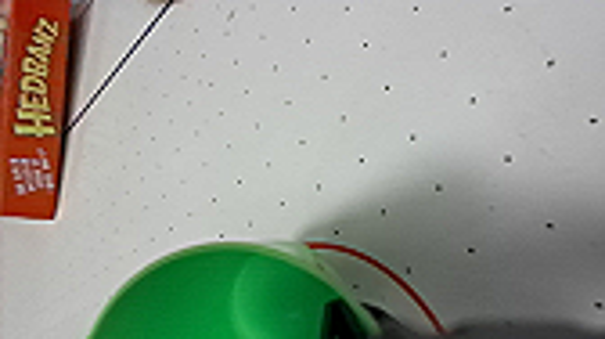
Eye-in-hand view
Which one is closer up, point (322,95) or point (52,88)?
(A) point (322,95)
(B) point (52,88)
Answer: A
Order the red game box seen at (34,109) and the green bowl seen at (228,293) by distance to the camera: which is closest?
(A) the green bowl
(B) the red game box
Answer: A
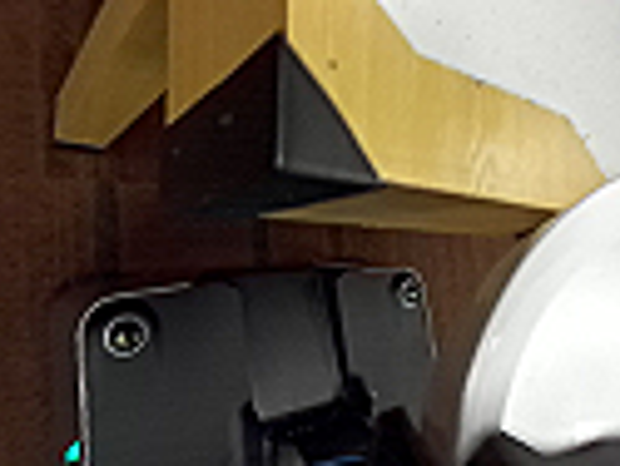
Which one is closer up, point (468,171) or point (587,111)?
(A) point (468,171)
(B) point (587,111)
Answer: A
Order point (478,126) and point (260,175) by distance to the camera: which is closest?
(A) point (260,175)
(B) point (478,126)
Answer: A
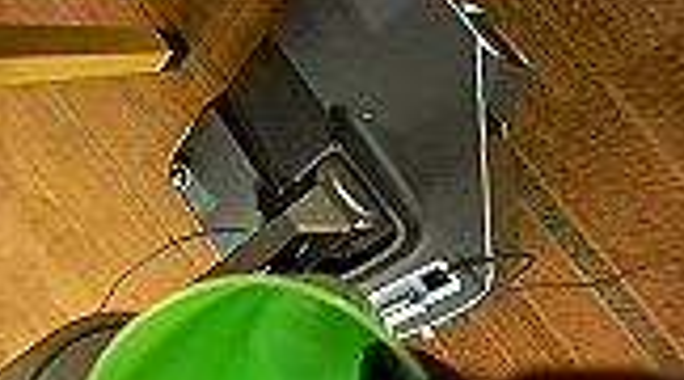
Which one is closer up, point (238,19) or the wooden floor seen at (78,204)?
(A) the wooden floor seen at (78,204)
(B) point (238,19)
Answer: B
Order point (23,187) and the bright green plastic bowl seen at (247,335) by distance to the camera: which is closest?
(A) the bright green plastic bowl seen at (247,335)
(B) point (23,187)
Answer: A
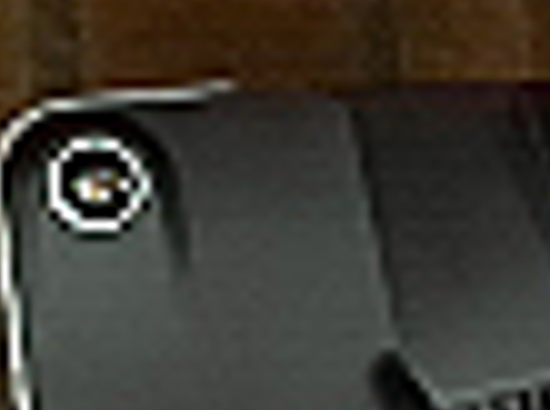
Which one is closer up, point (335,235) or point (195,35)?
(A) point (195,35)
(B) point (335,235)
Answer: B
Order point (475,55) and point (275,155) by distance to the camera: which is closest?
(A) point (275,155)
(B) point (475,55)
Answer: A
